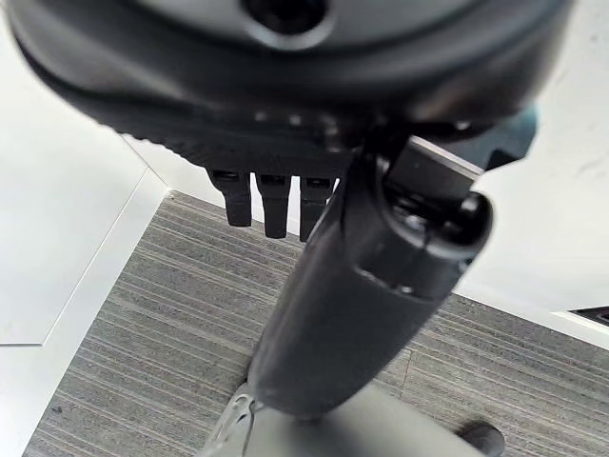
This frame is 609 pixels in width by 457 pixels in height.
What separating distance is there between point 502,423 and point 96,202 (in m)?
0.886

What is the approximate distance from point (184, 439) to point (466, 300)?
65.2 cm

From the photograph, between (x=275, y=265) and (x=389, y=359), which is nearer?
(x=389, y=359)

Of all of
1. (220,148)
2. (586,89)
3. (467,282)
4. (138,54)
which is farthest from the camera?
(467,282)

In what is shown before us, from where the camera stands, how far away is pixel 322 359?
0.074m

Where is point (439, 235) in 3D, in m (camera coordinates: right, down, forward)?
(0.023, -0.001, 0.053)

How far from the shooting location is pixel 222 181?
115mm

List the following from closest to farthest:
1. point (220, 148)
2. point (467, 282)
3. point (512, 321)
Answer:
1. point (220, 148)
2. point (467, 282)
3. point (512, 321)

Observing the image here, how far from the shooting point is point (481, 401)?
0.589 metres

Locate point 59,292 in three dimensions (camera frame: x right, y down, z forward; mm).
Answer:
(-460, 97, 516)

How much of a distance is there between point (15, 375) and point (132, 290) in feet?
0.739

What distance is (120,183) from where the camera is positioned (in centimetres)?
54.9

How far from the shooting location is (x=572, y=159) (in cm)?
19.2

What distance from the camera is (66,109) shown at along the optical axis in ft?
1.327

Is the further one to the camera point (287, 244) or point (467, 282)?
point (287, 244)

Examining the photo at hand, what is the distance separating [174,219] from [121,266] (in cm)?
15.0

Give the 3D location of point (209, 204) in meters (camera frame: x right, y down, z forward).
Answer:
(-0.259, -0.084, 0.701)

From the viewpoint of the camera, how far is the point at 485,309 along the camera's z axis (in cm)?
64.0

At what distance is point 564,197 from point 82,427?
0.842 m

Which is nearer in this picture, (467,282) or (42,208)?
(42,208)

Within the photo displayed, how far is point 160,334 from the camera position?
61.5cm

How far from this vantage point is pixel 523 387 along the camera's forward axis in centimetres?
59.7

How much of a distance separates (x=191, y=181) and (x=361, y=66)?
25.42 inches
